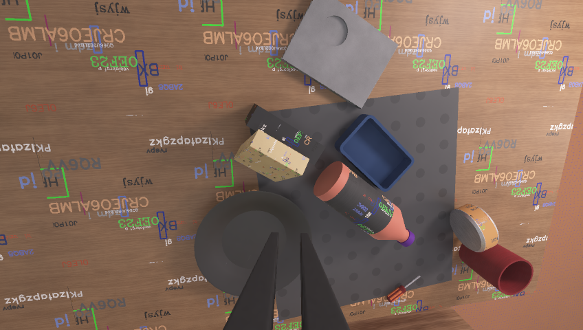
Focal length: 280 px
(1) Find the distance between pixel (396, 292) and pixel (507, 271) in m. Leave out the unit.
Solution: 0.217
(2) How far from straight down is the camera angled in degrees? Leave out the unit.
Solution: 17
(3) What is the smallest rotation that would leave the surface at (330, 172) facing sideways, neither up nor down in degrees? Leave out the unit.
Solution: 0
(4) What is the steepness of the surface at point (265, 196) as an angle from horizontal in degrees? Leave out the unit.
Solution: 30
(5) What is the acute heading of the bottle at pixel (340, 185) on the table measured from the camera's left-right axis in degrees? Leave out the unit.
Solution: 39
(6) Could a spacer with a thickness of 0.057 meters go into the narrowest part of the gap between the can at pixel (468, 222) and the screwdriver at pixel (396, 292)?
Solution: yes
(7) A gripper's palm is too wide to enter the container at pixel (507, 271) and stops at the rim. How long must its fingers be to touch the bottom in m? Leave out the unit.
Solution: 0.092
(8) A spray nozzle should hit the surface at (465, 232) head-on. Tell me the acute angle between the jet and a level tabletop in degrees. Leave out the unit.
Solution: 0
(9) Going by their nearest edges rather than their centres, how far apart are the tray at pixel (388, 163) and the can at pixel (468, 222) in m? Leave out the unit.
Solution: 0.135
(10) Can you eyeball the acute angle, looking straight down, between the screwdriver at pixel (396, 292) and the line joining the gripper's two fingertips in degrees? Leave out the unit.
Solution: 38
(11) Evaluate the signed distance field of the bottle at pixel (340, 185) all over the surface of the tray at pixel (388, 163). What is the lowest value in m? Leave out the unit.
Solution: 0.006
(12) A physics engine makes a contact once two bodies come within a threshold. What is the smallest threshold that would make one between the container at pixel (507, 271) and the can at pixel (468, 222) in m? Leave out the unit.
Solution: 0.012
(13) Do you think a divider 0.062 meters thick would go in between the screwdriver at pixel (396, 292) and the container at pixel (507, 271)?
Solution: yes
